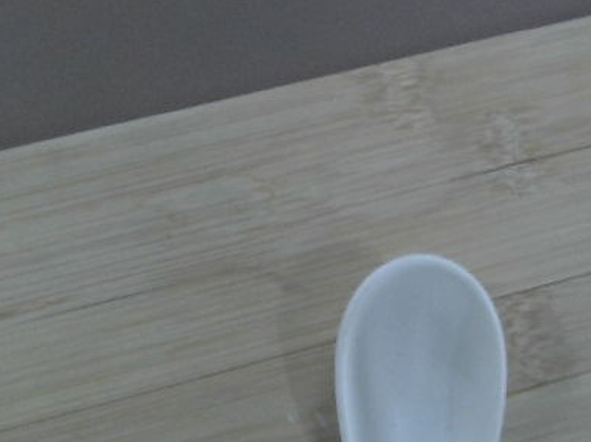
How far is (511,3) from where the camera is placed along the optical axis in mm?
190

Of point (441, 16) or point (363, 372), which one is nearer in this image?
point (363, 372)

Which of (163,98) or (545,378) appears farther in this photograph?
(163,98)

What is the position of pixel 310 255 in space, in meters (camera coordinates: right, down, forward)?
(0.004, 0.008, 0.172)

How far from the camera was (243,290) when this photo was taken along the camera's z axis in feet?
0.562

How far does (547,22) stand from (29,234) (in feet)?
0.467

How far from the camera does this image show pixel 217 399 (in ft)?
0.547

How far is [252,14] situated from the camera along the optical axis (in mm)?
191

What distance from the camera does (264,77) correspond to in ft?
0.619

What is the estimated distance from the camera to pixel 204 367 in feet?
0.551

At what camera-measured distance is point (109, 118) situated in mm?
188

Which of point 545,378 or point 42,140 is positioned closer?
point 545,378

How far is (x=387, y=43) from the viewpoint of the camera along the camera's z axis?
0.189 m

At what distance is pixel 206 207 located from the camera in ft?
0.574

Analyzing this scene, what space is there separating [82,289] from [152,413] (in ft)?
0.109

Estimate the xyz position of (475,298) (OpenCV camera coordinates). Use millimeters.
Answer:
(41, 18, 161)

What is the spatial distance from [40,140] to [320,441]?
102 mm

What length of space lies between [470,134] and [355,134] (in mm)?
29

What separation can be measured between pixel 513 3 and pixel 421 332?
3.74 inches

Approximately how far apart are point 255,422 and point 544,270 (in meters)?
0.078

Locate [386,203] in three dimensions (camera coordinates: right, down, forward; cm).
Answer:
(2.2, -0.4, 17.4)
